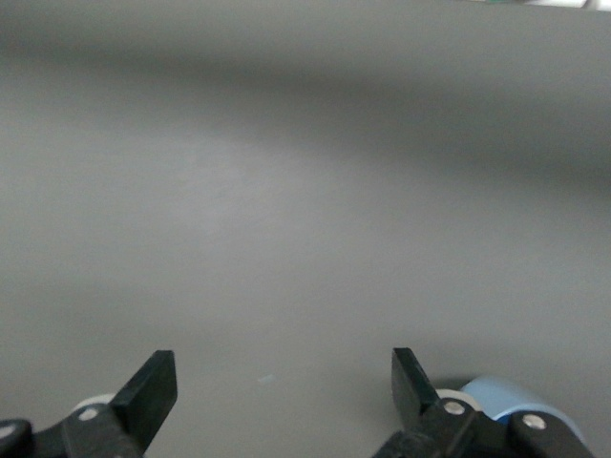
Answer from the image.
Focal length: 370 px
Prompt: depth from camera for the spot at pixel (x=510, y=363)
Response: I'd estimate 40.1 cm.

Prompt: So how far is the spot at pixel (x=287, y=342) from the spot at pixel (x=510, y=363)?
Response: roughly 24.6 cm

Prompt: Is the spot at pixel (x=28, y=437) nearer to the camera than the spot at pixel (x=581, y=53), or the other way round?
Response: The spot at pixel (x=28, y=437) sits closer.

